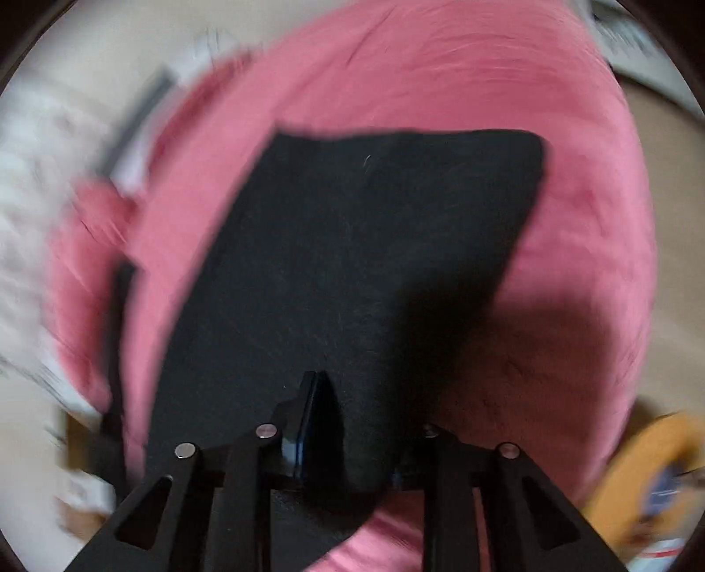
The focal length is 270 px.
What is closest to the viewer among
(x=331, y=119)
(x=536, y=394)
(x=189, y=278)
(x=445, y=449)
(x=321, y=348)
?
(x=445, y=449)

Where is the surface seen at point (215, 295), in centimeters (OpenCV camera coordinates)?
(-11.2, -1.2, 21.7)

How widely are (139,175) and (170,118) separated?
391mm

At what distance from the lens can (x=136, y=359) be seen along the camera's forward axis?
1.084 ft

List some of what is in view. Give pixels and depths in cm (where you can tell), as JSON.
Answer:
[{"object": "pants", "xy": [352, 247]}, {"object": "pink seat", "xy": [572, 220], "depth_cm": 9.3}]

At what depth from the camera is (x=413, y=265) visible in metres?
0.129

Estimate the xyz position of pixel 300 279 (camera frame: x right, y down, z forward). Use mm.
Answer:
(-28, -18, 166)

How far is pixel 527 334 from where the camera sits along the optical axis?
3.84 inches

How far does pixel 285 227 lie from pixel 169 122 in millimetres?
1131

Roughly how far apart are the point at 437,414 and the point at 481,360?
31 mm

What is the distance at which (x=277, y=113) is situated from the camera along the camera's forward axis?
268 mm

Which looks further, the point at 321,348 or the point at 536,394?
the point at 321,348

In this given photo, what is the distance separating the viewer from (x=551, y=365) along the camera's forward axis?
0.088 m

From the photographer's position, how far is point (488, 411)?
3.88 inches

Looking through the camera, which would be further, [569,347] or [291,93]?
[291,93]

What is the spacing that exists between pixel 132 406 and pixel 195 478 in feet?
1.298

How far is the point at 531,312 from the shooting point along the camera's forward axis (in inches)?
3.88

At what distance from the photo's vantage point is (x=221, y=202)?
0.880ft
